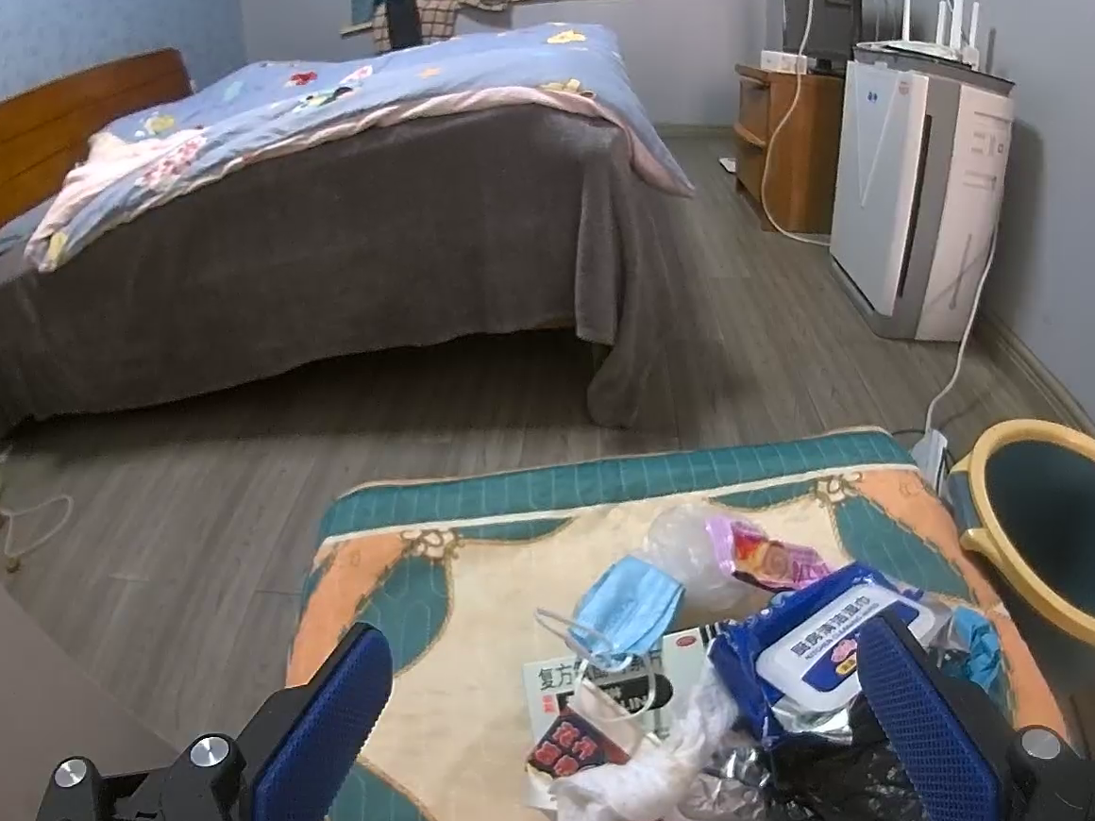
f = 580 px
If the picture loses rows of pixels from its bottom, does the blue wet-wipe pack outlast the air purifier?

no

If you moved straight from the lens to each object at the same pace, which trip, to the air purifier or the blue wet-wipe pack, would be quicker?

the blue wet-wipe pack

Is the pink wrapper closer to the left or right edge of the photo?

right

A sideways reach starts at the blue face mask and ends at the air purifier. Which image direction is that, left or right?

right

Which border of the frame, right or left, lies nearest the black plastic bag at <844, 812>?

right

